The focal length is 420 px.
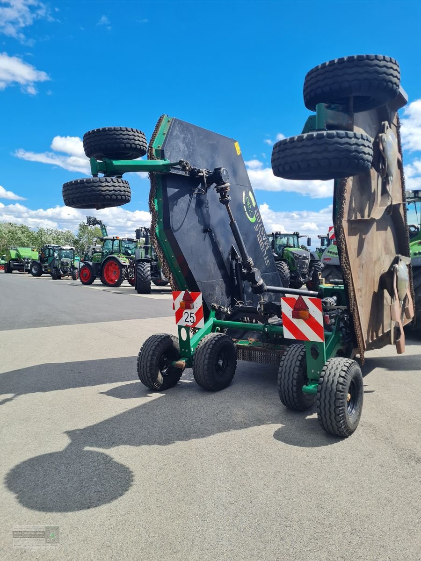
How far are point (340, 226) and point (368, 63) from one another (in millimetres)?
1394

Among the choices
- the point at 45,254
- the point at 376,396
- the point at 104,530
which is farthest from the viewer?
the point at 45,254

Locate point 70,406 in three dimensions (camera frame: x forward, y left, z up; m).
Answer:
(4.40, 1.45, -1.31)

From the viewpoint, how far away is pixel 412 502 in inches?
103

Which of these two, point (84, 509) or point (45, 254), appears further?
point (45, 254)

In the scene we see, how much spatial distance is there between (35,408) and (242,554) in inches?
116

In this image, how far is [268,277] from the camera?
21.7 ft

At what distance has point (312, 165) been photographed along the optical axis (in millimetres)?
3312

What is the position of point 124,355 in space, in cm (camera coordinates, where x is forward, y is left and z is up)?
(678, 138, -120)

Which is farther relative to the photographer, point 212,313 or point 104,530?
point 212,313

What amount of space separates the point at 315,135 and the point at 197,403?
2.85m

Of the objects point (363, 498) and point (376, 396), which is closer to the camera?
point (363, 498)

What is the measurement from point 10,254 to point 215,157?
41.1m

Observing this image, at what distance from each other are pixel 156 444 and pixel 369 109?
3611 mm

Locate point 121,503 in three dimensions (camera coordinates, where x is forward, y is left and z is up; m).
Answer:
(2.59, 0.54, -1.37)

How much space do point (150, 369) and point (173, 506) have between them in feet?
7.26

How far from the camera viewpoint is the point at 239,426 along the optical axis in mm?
3812

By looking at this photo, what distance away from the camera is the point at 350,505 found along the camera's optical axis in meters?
2.57

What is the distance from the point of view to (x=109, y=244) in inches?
913

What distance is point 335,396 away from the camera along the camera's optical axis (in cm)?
349

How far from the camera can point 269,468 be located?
304 centimetres

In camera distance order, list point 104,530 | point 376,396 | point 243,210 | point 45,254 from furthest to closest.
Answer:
point 45,254 → point 243,210 → point 376,396 → point 104,530

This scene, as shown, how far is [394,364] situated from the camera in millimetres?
6211
